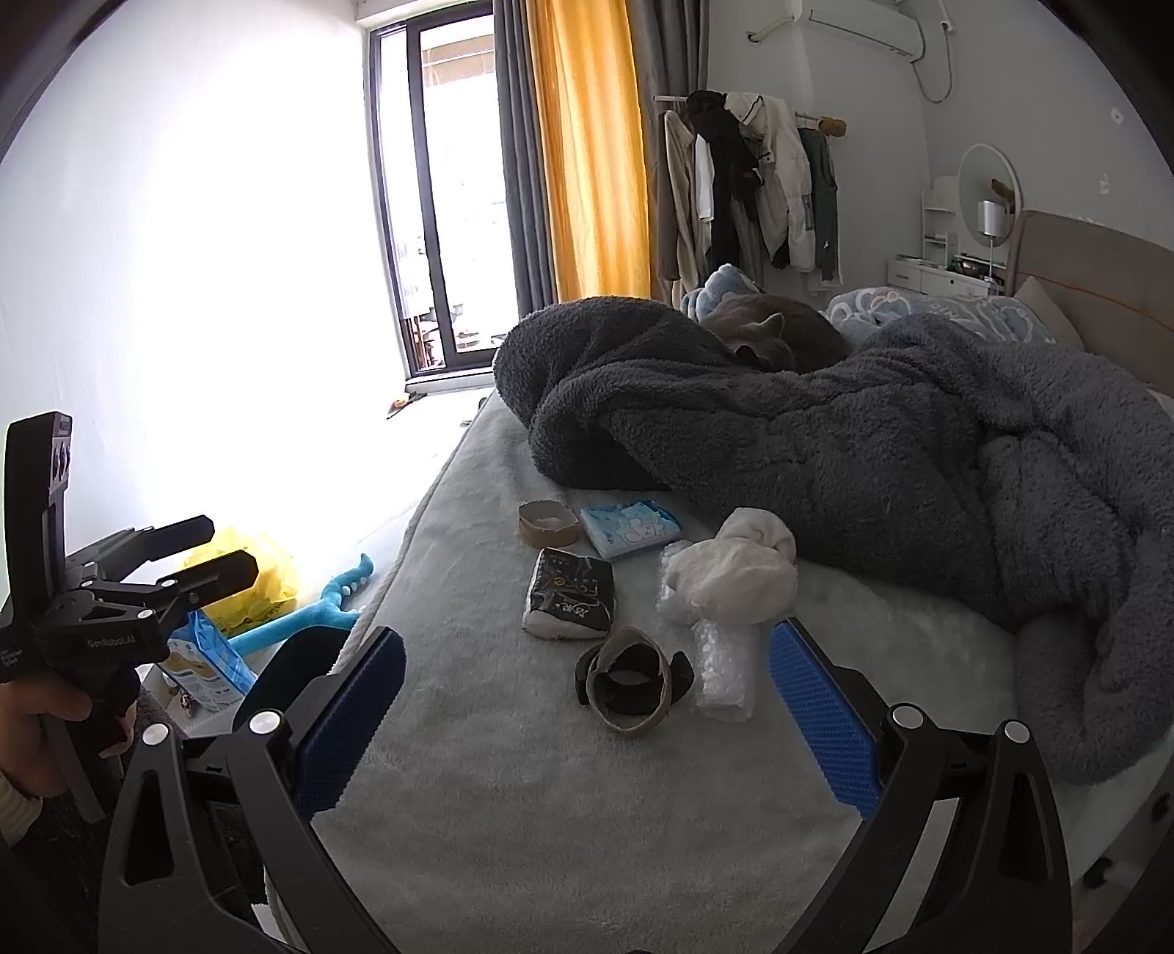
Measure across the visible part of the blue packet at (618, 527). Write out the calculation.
True size ≈ 7.4 cm
Opposite edges: (587, 536), (671, 514)
Size in pixels = √((671 − 587)² + (536 − 514)²) = 87 px
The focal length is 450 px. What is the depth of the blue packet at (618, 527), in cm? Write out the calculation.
Distance = focal length × true size ÷ size in pixels = 450 × 7.4 ÷ 87 = 38.3 cm
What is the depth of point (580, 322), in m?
0.459
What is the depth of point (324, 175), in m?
1.346
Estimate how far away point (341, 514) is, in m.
1.318
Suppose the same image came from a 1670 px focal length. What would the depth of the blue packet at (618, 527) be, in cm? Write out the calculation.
Distance = focal length × true size ÷ size in pixels = 1670 × 7.4 ÷ 87 = 142.0 cm
